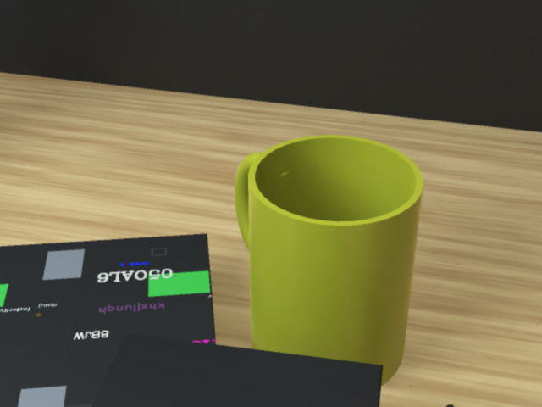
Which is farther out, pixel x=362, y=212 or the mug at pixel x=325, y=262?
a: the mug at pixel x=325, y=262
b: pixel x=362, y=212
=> b
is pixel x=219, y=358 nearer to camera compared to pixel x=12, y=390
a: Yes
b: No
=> a
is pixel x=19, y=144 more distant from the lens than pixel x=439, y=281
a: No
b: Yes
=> b
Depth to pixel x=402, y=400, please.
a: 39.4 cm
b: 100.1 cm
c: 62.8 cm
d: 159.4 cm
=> a
